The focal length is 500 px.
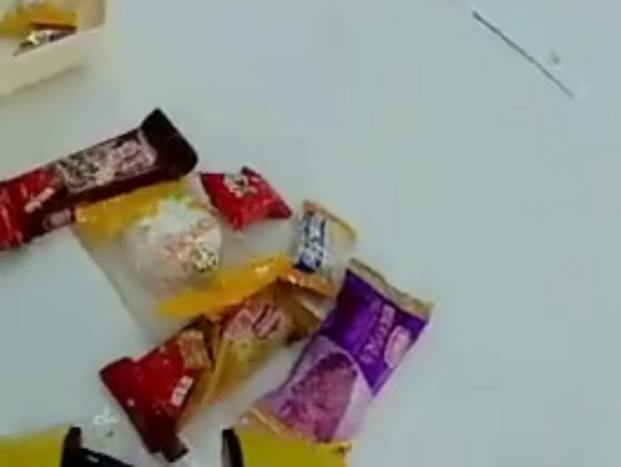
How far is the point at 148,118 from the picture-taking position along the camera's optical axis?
21.7cm

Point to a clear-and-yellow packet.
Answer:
(169, 238)

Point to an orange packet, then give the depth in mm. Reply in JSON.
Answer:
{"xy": [263, 322], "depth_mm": 178}

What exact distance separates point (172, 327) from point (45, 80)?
156 millimetres

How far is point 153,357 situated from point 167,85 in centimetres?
15.3

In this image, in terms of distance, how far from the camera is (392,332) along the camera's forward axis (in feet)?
0.63

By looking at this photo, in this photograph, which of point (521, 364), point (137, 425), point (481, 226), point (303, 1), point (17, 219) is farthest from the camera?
point (303, 1)

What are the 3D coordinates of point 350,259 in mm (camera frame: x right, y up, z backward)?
(17, -11, -212)

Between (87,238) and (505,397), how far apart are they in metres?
0.19

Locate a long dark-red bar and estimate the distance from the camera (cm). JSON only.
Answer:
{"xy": [83, 179], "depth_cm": 18.9}

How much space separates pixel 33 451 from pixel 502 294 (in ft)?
0.70

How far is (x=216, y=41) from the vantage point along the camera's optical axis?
279mm

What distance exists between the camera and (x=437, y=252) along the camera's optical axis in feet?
0.77

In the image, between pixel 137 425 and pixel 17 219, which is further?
pixel 17 219

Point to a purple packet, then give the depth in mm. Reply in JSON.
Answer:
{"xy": [347, 348], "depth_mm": 179}

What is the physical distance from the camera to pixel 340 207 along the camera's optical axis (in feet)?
0.76

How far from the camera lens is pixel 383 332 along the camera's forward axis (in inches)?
7.44

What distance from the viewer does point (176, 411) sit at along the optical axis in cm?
15.1

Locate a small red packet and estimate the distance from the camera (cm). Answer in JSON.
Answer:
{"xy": [244, 198], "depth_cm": 20.7}

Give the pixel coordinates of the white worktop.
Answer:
[589,254]

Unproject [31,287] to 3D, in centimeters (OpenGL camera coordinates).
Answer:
(-10.7, -2.2, -16.9)

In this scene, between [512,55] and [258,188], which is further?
[512,55]

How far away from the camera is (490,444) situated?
188 mm
